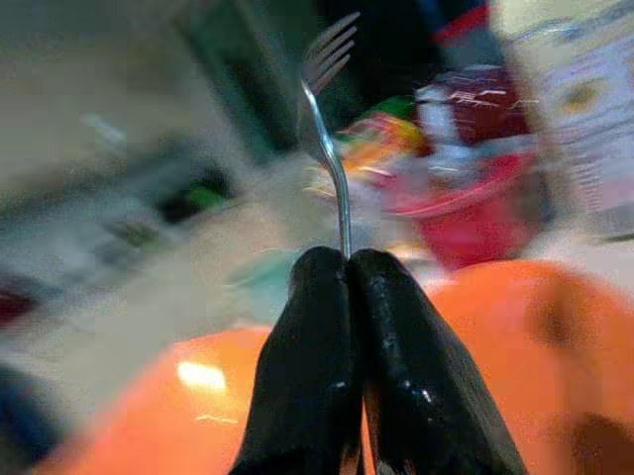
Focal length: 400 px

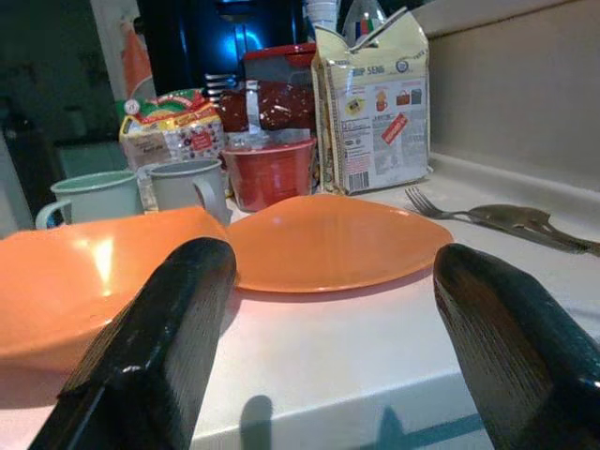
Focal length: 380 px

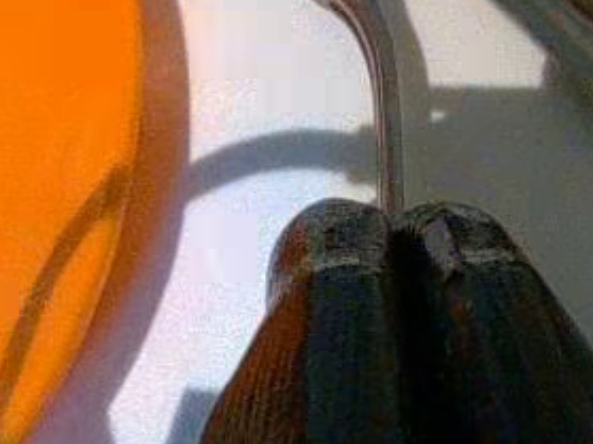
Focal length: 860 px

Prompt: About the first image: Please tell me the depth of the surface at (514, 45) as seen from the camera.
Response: 28 cm

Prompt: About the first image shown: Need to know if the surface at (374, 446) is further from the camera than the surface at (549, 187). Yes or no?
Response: no

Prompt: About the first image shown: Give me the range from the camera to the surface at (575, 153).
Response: 28 cm

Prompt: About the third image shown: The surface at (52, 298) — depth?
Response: 13 cm

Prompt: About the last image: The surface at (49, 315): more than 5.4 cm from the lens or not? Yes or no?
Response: yes

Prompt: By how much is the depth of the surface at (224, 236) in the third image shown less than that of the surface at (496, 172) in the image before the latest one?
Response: 31 cm

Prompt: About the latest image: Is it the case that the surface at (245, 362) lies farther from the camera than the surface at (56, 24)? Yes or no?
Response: no

